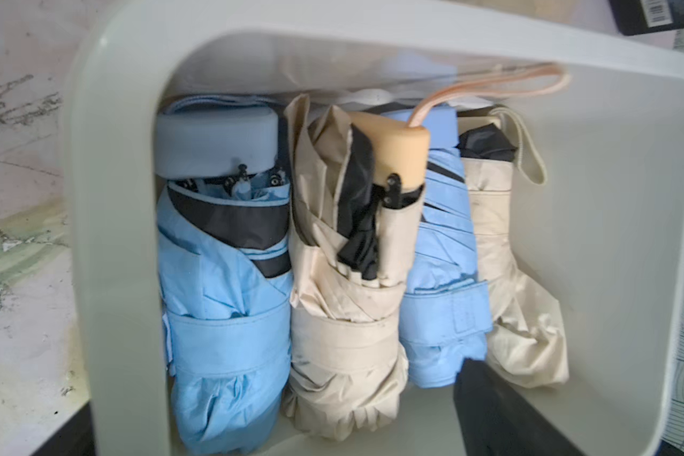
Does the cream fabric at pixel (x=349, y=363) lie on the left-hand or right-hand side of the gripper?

Right

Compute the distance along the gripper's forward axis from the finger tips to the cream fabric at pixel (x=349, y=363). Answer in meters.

0.05 meters

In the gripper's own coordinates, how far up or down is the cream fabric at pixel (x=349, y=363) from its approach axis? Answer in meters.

Down 0.06 meters

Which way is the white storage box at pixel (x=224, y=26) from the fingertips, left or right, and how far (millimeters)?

Left 15 millimeters

